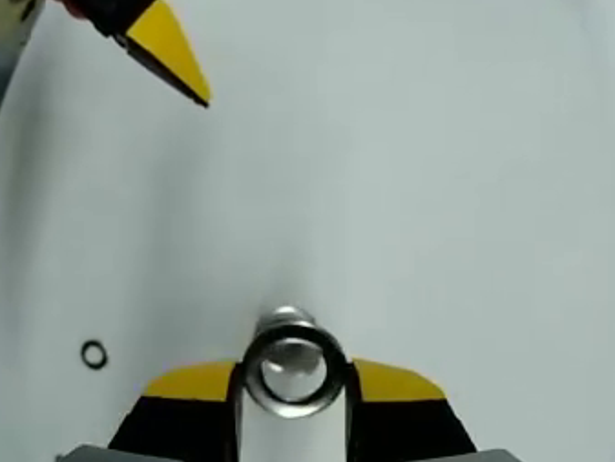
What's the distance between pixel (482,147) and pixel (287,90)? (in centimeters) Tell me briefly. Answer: roughly 14.5 cm
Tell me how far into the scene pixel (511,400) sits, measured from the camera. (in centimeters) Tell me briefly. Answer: Approximately 23.2 cm.
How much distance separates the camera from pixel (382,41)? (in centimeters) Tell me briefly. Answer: Around 25.8 cm.
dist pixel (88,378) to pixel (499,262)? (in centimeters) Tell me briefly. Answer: Just about 27.6 cm.
